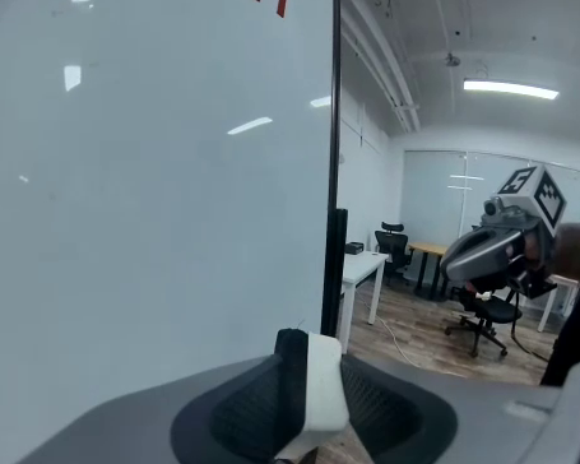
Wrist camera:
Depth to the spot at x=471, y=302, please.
1.25 m
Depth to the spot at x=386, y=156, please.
3.10 m
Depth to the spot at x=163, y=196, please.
0.11 m
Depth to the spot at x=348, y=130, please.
2.12 m
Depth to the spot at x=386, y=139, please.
3.06 m
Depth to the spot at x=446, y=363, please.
1.07 m
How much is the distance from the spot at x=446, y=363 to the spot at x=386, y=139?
3.40 m
